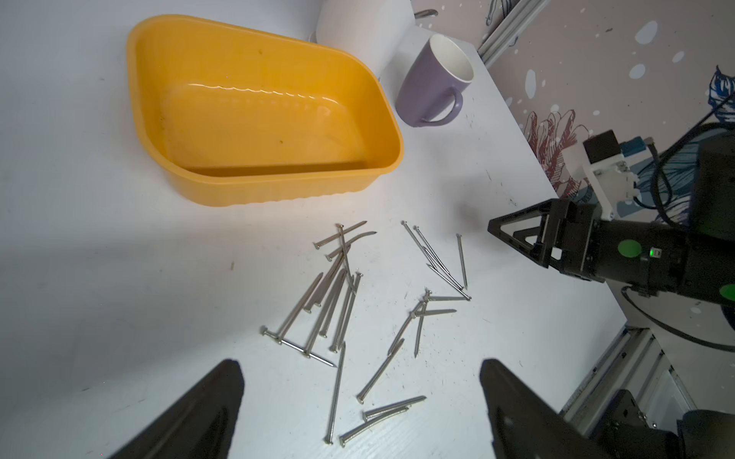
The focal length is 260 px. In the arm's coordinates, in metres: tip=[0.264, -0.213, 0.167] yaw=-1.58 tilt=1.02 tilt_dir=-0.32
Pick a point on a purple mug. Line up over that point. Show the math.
Purple mug: pixel (440, 75)
Going straight down, the gripper lands at: (281, 368)
Gap right in the image ≈ 0.145 m
Gap up in the image ≈ 0.327 m
Image right, in the arm's axes = (cos(yaw), sin(yaw)) = (cos(-1.58), sin(-1.58)) = (-0.009, -1.000)
Image up, in the arm's axes = (-sin(yaw), cos(yaw)) = (1.000, -0.009)
Move = gap right · image right + gap up · image up = 0.145 · (-0.009, -1.000) + 0.327 · (1.000, -0.009) = (0.326, -0.148) m
New position = tip + move = (0.264, -0.213) + (0.326, -0.148) = (0.590, -0.361) m
Distance to move = √(0.326² + (-0.148)²) = 0.358 m
Lined up to begin with (within 0.02 m)? 0.358 ≥ 0.02, so no
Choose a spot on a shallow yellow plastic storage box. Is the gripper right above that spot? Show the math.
Shallow yellow plastic storage box: pixel (264, 118)
Going straight down, the gripper lands at: (281, 368)
Gap right in the image ≈ -0.055 m
Gap up in the image ≈ 0.244 m
Image right, in the arm's axes = (cos(yaw), sin(yaw)) = (cos(-1.58), sin(-1.58)) = (-0.009, -1.000)
Image up, in the arm's axes = (-sin(yaw), cos(yaw)) = (1.000, -0.009)
Move = gap right · image right + gap up · image up = -0.055 · (-0.009, -1.000) + 0.244 · (1.000, -0.009) = (0.244, 0.053) m
New position = tip + move = (0.264, -0.213) + (0.244, 0.053) = (0.508, -0.160) m
Distance to move = √(0.244² + 0.053²) = 0.250 m
Lined up (within 0.02 m)? 0.250 ≥ 0.02, so no
